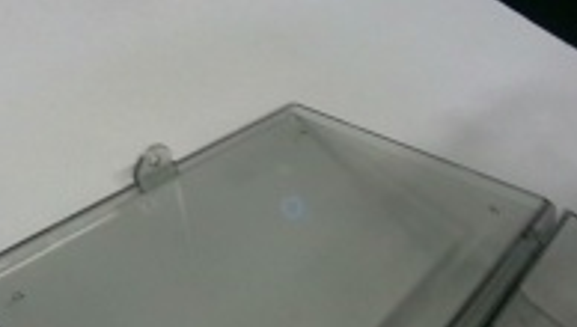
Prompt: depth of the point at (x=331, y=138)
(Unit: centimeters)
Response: About 31 centimeters

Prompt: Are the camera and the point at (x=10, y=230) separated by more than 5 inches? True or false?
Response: True

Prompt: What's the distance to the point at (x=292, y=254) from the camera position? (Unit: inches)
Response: About 10 inches

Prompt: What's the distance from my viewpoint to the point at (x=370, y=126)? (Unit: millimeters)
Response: About 332 millimeters

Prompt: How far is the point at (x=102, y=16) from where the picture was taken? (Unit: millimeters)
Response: About 321 millimeters

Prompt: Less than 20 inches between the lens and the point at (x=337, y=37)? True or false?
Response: True

